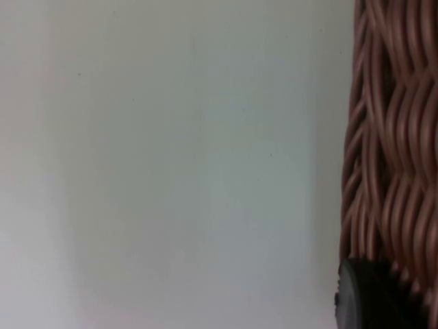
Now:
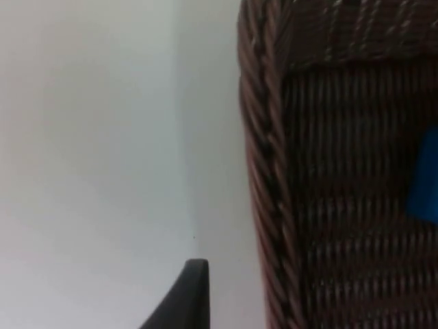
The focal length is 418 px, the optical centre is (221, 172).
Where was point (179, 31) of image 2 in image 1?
out of view
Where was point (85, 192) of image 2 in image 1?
out of view
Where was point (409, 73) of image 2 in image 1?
out of view
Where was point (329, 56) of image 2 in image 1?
out of view
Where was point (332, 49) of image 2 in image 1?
out of view
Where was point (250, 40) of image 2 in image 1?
out of view
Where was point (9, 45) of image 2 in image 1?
out of view
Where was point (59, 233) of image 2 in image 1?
out of view
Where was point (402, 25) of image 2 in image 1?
out of view
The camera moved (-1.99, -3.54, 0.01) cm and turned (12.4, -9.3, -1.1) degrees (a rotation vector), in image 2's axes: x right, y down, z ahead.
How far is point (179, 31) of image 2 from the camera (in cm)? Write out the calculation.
In image 1: out of view, so can't triangulate
Depth ~ 23.8 cm
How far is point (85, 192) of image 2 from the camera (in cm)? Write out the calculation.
In image 1: out of view, so can't triangulate
Depth ~ 22.8 cm
